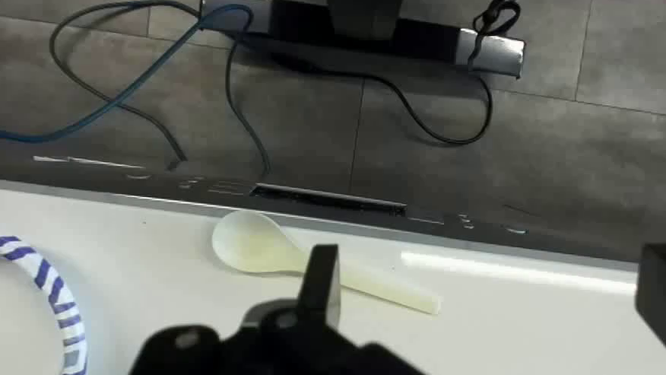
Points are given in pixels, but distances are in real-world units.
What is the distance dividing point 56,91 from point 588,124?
3.856ft

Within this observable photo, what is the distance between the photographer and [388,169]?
125.1 cm

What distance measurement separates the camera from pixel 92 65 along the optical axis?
1.264 meters

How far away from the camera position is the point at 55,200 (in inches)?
14.14

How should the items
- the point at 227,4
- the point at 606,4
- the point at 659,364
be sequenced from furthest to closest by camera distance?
the point at 606,4
the point at 227,4
the point at 659,364

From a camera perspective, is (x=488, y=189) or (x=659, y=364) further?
(x=488, y=189)

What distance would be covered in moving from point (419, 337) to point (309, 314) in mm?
243

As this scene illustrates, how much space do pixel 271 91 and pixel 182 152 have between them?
9.33 inches

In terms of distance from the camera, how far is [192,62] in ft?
4.106

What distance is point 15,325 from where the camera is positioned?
1.187ft

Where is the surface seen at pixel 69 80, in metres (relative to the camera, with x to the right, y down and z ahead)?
(-0.563, -0.230, 1.270)

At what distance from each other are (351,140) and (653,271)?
111.6 cm

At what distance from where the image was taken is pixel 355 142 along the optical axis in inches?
49.24

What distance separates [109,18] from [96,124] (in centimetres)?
22.8

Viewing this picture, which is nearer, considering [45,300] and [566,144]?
[45,300]

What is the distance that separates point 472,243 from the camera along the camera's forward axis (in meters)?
0.357

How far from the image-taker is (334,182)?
1260 mm

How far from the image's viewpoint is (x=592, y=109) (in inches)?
48.09

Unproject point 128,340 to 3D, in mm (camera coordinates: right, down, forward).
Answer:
(-126, 96, 361)

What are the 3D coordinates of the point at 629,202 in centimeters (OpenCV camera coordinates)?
(68.5, 3.5, 123.1)

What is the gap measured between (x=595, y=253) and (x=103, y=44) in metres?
1.170

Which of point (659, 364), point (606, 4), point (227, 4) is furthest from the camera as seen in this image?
point (606, 4)

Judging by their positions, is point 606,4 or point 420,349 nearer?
point 420,349
